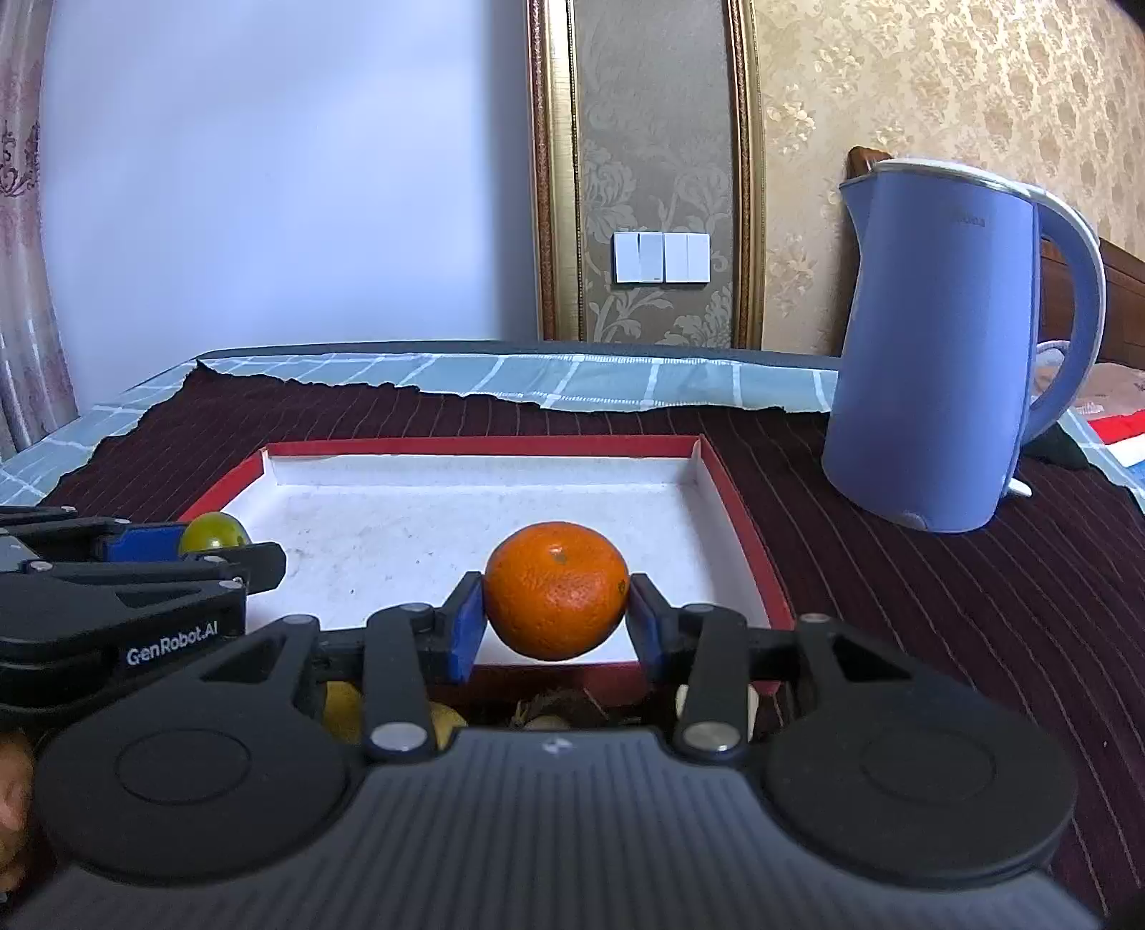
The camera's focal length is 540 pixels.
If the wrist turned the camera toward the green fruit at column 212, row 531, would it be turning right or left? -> left
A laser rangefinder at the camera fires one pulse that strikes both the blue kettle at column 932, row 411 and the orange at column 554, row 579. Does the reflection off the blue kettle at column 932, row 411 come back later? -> yes
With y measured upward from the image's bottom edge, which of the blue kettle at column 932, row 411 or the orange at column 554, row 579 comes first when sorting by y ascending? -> the orange
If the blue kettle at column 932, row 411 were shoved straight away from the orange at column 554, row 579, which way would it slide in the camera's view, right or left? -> right
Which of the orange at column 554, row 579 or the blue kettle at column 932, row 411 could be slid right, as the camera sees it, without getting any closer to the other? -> the blue kettle
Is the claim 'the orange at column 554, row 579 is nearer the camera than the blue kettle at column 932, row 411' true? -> yes
